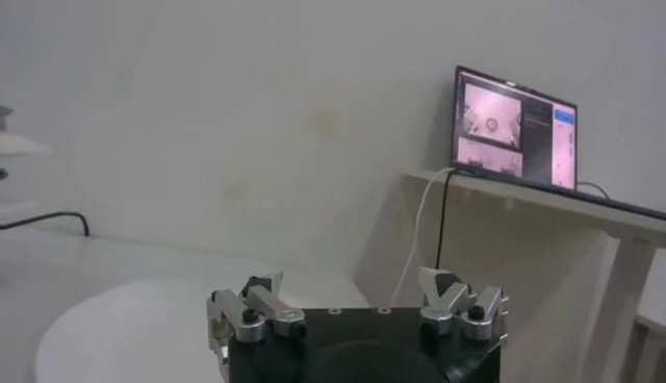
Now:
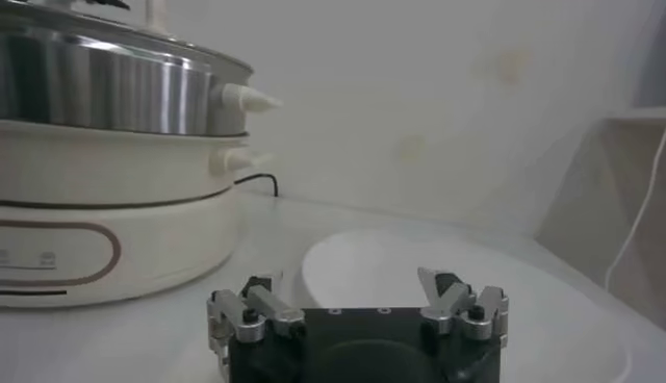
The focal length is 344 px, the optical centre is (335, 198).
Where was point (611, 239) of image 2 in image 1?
[411, 276]
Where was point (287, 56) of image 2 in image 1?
[105, 89]
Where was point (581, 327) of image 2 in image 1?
hidden
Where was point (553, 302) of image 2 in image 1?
hidden
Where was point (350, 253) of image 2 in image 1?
[131, 305]
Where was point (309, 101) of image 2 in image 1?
[129, 137]
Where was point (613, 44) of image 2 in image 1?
[406, 116]
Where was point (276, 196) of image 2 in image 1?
[86, 235]
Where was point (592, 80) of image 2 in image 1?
[393, 143]
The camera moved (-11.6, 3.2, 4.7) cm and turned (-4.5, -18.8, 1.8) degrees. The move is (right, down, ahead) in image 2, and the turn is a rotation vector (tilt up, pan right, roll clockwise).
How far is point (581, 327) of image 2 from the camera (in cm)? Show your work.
Match in image 1: hidden, so can't triangulate
Depth ≈ 33.0 cm
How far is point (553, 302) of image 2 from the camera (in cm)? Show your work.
Match in image 1: hidden, so can't triangulate
Depth ≈ 37.5 cm
